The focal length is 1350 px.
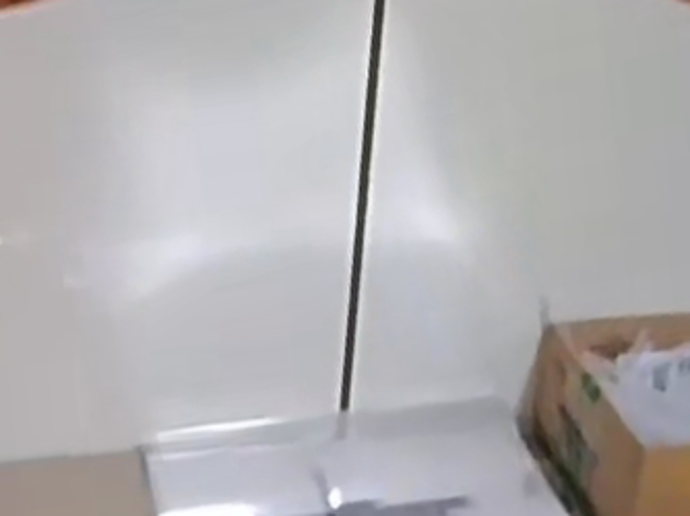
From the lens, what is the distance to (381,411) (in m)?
0.745

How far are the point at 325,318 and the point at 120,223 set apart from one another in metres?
0.120

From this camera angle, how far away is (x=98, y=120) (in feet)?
2.221

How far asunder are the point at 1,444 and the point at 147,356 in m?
0.090

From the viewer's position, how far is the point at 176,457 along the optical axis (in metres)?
0.741

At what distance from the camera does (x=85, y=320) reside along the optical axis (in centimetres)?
71.6

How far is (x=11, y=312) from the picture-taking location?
696 millimetres

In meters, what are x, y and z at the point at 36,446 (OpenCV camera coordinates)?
(-0.162, 0.099, 0.707)

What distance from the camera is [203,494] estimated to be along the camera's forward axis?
0.740 meters

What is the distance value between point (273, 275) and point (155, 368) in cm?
8.3

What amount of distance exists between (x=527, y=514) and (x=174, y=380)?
0.665 ft

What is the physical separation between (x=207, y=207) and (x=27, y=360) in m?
0.123

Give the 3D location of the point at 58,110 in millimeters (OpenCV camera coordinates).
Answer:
(-142, -73, 671)

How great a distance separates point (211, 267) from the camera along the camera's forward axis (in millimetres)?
719

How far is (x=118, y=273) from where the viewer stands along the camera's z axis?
2.341ft

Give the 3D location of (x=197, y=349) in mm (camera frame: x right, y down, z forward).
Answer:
(-81, 50, 734)

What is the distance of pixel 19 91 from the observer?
662 millimetres

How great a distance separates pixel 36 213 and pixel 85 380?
96mm
